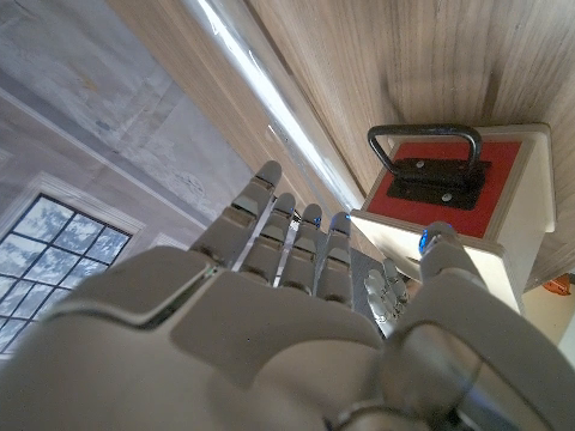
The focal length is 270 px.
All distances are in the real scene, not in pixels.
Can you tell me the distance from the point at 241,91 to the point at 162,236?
1.291 ft

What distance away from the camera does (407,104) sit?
26.0 centimetres

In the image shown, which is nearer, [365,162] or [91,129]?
[365,162]

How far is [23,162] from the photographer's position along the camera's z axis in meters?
0.455

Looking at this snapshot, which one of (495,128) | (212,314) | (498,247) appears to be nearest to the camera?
(212,314)

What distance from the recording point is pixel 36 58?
0.434 meters

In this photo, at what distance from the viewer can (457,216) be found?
0.210 metres

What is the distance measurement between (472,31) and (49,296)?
2.388ft

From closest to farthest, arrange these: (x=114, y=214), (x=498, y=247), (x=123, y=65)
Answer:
(x=498, y=247) < (x=123, y=65) < (x=114, y=214)

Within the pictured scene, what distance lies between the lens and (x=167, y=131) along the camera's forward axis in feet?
2.003

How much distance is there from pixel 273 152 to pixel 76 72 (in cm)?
34.8

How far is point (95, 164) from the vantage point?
20.68 inches

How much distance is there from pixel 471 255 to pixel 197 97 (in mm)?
584

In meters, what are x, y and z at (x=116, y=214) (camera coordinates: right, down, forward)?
(-0.343, 0.000, 0.579)

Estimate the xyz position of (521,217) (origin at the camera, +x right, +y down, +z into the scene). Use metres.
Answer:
(0.196, 0.001, 0.204)

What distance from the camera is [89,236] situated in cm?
55.4

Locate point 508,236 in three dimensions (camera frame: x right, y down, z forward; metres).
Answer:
(0.176, 0.015, 0.194)

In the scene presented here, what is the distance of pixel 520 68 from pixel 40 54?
0.597 m

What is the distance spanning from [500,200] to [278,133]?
38.3 centimetres

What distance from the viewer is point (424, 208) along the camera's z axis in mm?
234

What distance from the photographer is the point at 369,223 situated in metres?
0.269

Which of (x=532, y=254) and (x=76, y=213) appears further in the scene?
(x=76, y=213)

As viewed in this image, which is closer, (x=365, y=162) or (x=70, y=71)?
(x=365, y=162)
